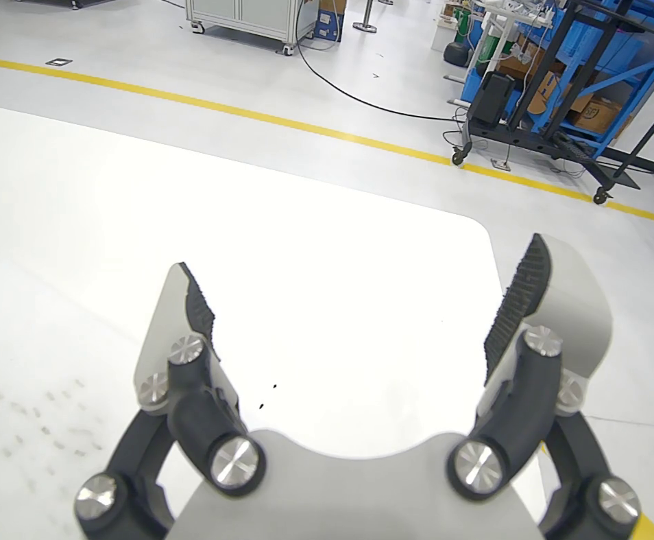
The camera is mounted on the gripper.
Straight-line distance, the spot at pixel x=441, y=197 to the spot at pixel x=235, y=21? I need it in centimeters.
252.9 centimeters

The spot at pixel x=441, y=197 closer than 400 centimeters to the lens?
Yes

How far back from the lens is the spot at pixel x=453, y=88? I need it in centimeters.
284.1 centimeters

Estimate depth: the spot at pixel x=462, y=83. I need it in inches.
118.1 inches

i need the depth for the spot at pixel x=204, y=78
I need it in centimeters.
222.7 centimeters

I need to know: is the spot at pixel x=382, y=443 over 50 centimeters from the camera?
No

